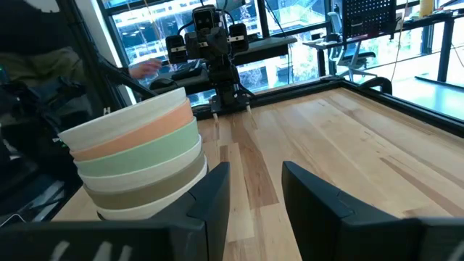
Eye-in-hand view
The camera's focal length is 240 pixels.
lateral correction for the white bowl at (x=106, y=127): Left 13.3 cm
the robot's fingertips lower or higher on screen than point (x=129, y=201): Higher
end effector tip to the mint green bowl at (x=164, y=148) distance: 16.2 cm
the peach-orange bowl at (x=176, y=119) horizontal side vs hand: Left
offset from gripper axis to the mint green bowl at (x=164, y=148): Left 8.6 cm; down 4.8 cm
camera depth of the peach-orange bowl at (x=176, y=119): 25.8 cm
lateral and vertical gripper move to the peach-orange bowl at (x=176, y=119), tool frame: Left 7.7 cm; down 2.3 cm
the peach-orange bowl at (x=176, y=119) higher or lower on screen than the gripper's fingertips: Higher
